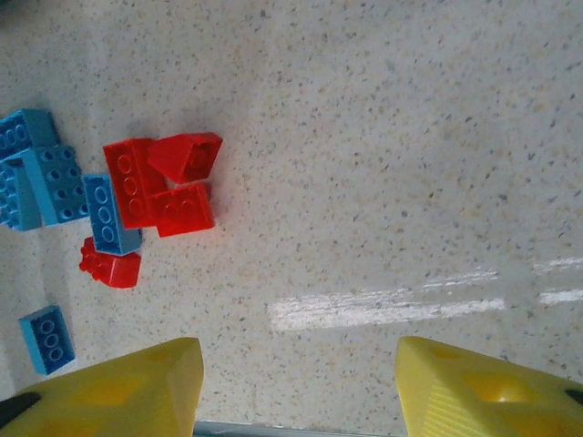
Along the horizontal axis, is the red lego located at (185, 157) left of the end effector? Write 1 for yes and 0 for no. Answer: 1
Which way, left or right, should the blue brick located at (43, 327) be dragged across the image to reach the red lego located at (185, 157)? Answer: Right.
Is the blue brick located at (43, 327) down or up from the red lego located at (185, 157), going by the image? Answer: Down.
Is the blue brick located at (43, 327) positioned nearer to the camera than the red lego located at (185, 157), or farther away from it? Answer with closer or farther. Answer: Farther.
